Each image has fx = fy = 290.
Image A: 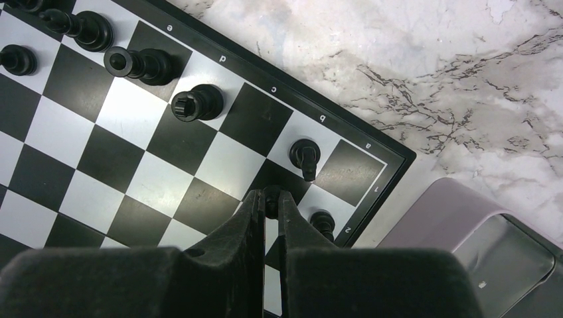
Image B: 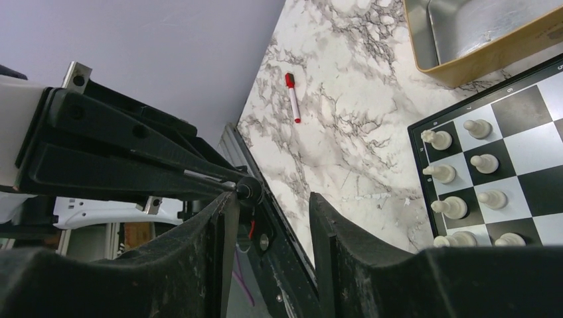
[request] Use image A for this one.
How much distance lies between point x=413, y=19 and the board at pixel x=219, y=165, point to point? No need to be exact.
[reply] Approx. 142mm
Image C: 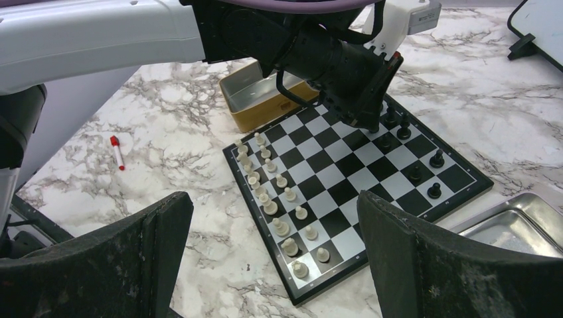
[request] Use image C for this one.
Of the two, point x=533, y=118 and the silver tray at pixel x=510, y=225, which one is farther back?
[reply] Point x=533, y=118
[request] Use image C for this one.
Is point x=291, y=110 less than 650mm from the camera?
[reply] Yes
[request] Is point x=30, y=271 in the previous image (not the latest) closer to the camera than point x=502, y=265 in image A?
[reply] Yes
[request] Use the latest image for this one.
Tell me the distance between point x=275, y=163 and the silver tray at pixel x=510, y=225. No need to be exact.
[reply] Approx. 307mm
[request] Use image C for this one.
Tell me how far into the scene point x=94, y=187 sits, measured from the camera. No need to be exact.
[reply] Approx. 564mm
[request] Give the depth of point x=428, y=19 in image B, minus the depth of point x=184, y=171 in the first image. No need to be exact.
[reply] 138mm
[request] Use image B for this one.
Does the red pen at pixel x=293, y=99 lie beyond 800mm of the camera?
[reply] No
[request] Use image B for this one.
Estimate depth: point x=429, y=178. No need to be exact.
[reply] Approx. 275mm
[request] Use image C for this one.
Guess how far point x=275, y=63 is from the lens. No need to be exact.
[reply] Approx. 272mm
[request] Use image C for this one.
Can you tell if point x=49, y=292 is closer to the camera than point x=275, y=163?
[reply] Yes
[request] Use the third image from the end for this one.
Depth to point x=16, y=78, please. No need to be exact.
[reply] Approx. 157mm
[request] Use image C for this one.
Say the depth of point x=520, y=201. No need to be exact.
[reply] Approx. 313mm
